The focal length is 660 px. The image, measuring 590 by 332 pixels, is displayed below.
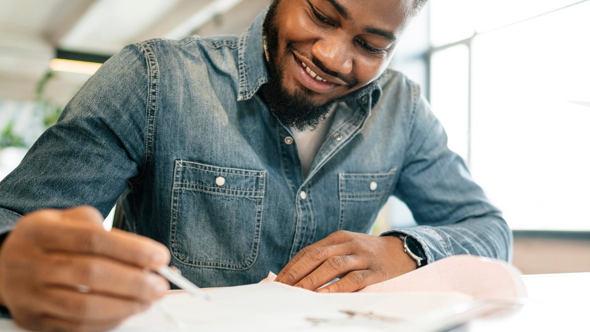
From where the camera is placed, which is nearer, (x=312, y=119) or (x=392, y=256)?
(x=392, y=256)

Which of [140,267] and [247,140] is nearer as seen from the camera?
[140,267]

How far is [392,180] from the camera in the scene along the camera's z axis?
1381mm

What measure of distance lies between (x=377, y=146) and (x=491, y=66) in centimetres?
362

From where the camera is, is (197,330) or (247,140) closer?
(197,330)

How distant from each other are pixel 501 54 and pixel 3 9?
17.0ft

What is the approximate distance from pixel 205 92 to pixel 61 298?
2.52ft

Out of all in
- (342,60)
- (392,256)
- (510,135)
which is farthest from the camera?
(510,135)

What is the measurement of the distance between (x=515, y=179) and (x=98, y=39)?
18.4ft

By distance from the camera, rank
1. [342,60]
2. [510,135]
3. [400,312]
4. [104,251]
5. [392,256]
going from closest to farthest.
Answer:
1. [104,251]
2. [400,312]
3. [392,256]
4. [342,60]
5. [510,135]

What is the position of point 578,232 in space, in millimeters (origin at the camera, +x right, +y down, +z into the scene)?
(1610, 379, 3625)

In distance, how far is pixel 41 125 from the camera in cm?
542

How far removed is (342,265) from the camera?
841 millimetres

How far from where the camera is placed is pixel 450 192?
1.36 m

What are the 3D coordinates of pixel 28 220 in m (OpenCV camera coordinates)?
(-0.20, 0.04, 0.52)

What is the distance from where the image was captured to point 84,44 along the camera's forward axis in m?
8.43

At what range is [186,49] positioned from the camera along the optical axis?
1250 millimetres

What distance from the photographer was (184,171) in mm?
1181

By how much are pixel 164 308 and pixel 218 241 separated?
0.63 metres

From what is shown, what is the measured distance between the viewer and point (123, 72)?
1128 mm

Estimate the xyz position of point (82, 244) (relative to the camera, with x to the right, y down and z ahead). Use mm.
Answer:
(-146, 54, 483)

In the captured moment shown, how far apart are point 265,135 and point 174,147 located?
17 cm

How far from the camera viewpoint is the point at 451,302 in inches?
22.7
